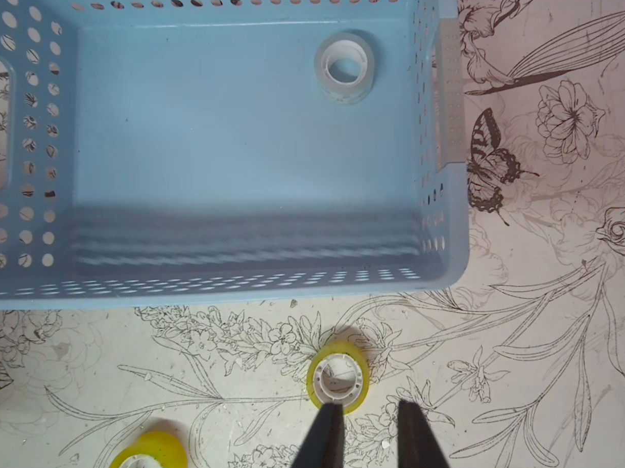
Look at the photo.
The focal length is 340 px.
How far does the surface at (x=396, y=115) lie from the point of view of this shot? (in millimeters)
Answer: 269 millimeters
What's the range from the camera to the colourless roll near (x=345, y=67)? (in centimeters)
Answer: 27.6 centimeters
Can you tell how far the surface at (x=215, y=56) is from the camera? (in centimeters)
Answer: 29.4 centimeters
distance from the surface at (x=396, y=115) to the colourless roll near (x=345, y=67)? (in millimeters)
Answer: 55 millimeters
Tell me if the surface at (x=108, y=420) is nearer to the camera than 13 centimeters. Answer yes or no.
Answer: no
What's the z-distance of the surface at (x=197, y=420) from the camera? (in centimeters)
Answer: 28.1 centimeters
